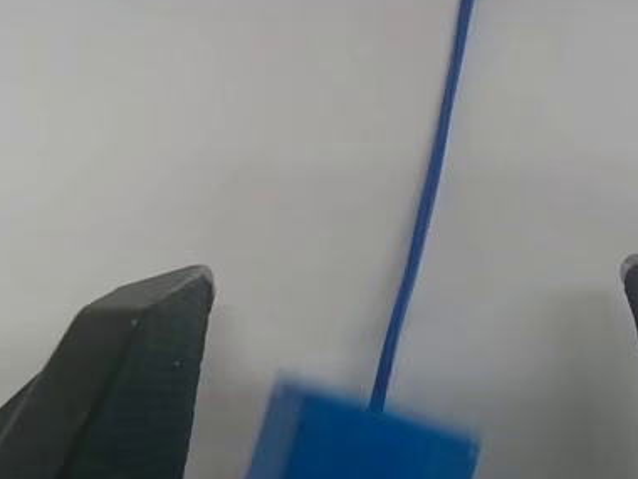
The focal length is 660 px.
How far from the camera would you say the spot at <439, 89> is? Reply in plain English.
The spot at <439, 89> sits about 0.127 metres away.
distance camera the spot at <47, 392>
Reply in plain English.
Estimated at 0.066 metres.
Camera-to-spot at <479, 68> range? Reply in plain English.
It's roughly 0.126 metres from the lens.
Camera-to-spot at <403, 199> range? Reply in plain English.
Looks like 0.120 metres.
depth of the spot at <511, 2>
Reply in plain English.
0.130 metres, roughly.
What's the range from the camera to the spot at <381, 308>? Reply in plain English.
About 0.115 metres.
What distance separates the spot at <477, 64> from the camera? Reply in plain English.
The camera is 0.127 metres from the spot at <477, 64>.
